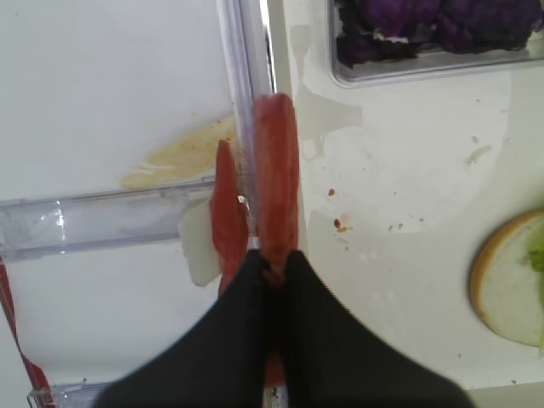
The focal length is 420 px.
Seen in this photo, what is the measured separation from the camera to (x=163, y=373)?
0.061 meters

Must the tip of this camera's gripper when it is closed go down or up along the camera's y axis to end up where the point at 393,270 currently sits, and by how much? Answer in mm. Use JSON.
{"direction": "down", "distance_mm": 25}

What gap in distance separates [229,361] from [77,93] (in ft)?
0.669

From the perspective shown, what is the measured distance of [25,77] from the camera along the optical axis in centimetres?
22.4

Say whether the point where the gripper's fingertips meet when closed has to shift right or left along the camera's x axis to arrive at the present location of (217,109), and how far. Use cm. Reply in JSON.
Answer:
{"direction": "left", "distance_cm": 3.2}

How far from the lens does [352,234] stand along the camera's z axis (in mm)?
249

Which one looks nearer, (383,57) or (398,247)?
(383,57)

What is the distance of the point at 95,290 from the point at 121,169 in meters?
0.083

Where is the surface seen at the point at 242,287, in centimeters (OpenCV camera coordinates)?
(-0.7, 2.3, 9.3)

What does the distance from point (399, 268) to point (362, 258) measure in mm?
24

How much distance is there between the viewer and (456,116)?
0.740 feet

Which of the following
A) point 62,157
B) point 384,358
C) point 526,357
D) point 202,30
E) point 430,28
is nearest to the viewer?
point 384,358

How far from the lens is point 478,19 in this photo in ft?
0.589

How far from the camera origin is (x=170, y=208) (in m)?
0.246

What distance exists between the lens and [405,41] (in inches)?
7.40

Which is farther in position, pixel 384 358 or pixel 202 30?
pixel 202 30

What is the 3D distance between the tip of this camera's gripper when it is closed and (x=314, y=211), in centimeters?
12.7

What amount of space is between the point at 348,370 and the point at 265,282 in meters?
0.039

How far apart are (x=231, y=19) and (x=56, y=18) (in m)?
0.089

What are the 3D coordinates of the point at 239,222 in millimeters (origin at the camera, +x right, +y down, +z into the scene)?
(-16, 19, 202)

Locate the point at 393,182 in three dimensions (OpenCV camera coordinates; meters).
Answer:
(0.069, -0.001, 0.238)

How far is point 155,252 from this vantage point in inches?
10.06

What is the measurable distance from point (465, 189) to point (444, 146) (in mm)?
29

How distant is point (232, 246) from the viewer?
0.202 metres

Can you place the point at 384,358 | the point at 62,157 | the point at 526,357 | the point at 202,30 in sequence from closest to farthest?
1. the point at 384,358
2. the point at 202,30
3. the point at 62,157
4. the point at 526,357

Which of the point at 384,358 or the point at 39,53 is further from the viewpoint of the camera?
the point at 39,53

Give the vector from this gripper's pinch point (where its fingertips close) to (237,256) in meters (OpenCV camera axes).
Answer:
(-0.019, 0.008, 0.084)
